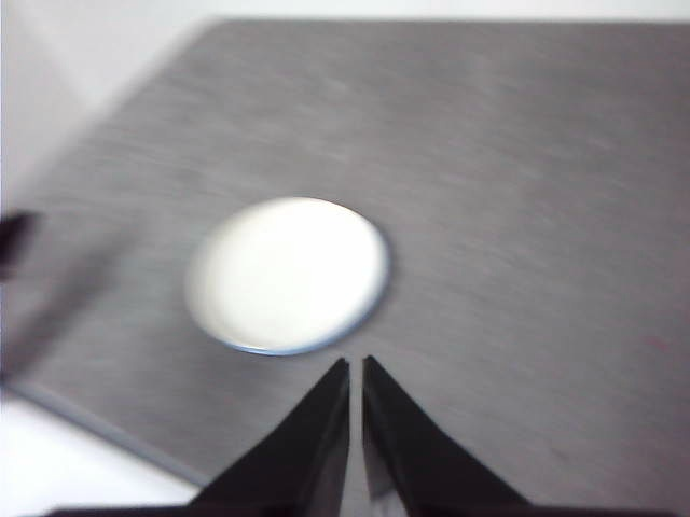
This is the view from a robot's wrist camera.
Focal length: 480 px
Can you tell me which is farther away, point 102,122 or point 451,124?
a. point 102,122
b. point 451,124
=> a
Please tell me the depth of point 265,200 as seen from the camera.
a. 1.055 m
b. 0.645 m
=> b
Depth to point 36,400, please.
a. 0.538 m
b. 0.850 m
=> a
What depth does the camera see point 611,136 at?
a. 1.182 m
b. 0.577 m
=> b
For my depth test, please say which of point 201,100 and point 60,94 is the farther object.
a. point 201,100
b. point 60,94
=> b
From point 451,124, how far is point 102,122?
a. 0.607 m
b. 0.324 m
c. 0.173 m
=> a
